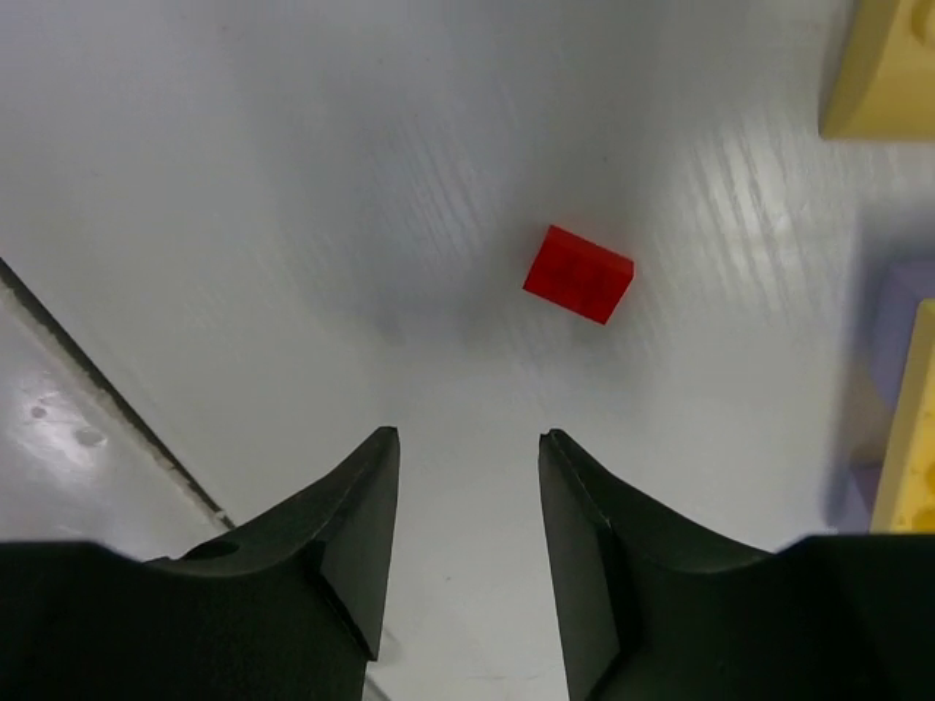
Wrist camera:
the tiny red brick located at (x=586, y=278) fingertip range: 0.051 m
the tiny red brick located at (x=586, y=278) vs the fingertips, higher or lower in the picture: higher
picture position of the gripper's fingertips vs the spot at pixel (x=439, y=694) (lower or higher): higher
